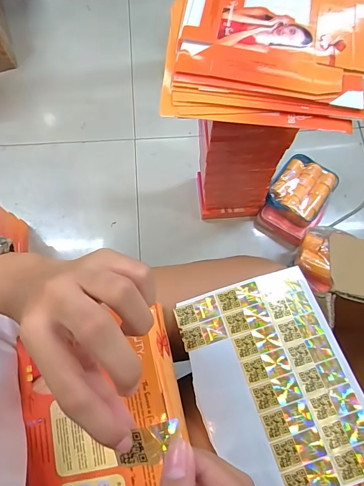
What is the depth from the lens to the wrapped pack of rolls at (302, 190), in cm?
74.4
